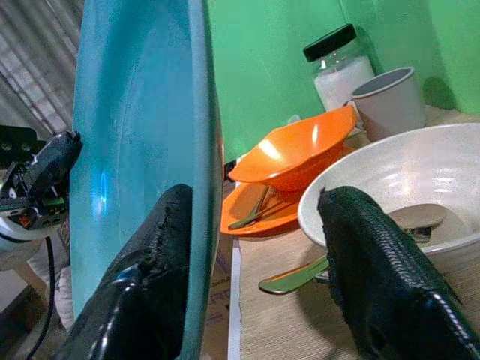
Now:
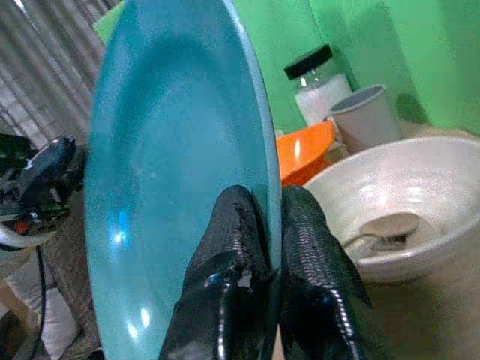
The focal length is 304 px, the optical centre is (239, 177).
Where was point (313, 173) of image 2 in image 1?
[331, 160]
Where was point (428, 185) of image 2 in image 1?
[458, 175]
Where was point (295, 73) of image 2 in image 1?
[315, 54]
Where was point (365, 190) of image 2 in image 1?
[388, 178]
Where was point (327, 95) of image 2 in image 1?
[348, 78]
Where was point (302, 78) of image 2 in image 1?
[322, 60]
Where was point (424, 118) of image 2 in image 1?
[453, 104]
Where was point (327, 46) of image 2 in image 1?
[350, 26]
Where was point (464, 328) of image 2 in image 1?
out of view
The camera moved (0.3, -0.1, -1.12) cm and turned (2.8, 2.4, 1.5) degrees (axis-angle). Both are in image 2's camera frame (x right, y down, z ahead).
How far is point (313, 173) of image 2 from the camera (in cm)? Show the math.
Same point in image 1: (331, 160)
Lens distortion: small
With the camera's turn undone = (331, 160) rotated by (-2.8, -2.4, -1.5) degrees = (317, 173)
Shift in x = 317 - 313 = 4 px, too small to triangulate
Depth ≈ 38.4 cm
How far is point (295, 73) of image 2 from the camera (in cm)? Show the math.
Same point in image 1: (315, 54)
Lens distortion: small
With the camera's turn undone = (315, 54) rotated by (-2.8, -2.4, -1.5) degrees = (297, 70)
Shift in y = 70 - 73 = -3 px, too small to triangulate
Depth ≈ 59.1 cm
